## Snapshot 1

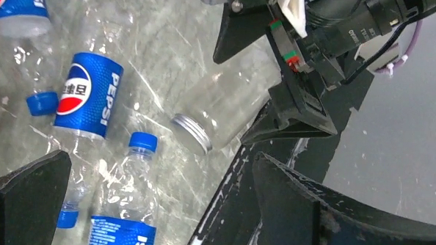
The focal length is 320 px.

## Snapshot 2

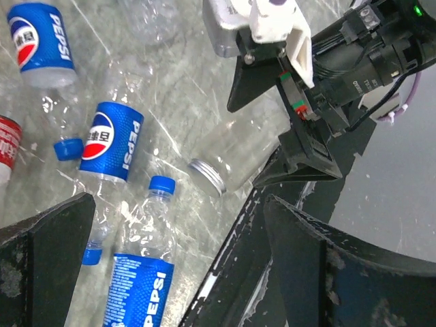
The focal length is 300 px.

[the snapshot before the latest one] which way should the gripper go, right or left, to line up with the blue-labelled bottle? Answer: left
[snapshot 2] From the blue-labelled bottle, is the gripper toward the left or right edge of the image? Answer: right
